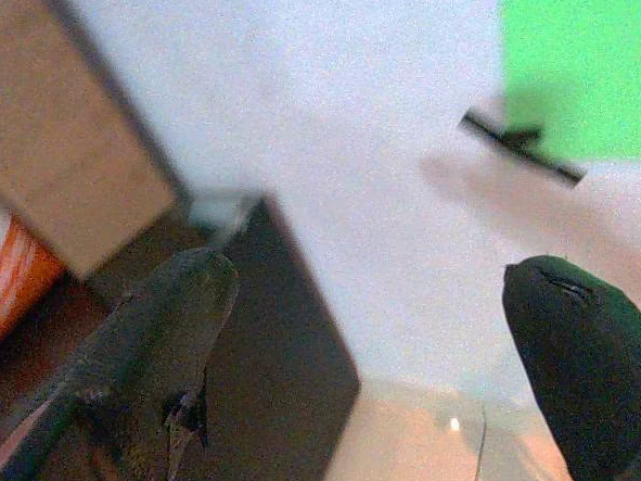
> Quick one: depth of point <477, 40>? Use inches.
14.8 in.
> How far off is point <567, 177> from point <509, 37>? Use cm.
14.7 cm.
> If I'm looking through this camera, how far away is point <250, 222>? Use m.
0.581 m.
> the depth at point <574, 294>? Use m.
0.077 m.
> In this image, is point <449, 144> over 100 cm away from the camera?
No.
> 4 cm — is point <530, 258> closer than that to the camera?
No.
